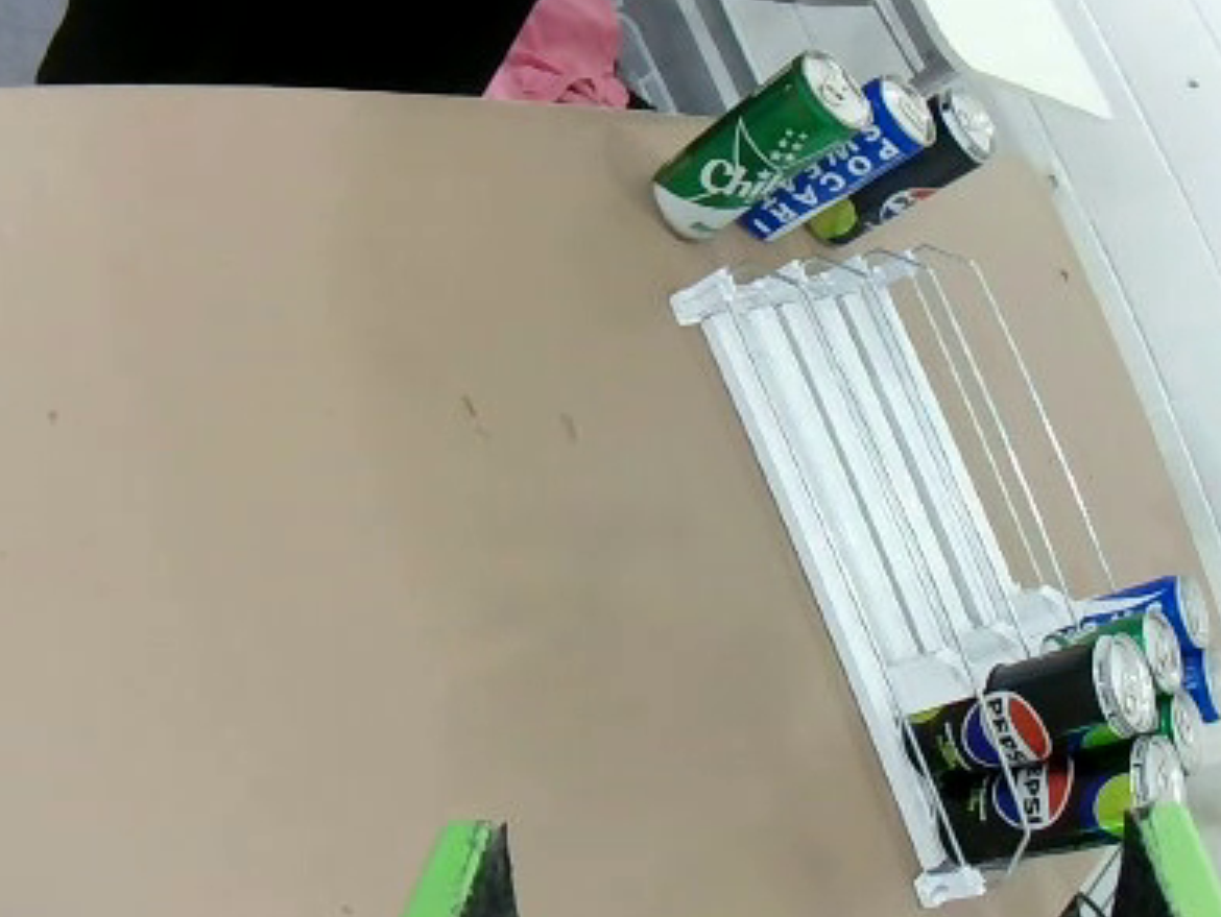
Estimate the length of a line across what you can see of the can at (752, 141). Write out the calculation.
Real size ~ 4.5 cm
Edges: (730, 112), (779, 177)
Size in pixels = sqrt((779 - 730)**2 + (177 - 112)**2) = 81 px
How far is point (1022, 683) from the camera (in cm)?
57.4
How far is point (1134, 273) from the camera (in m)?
1.989
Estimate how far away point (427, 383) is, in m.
0.494
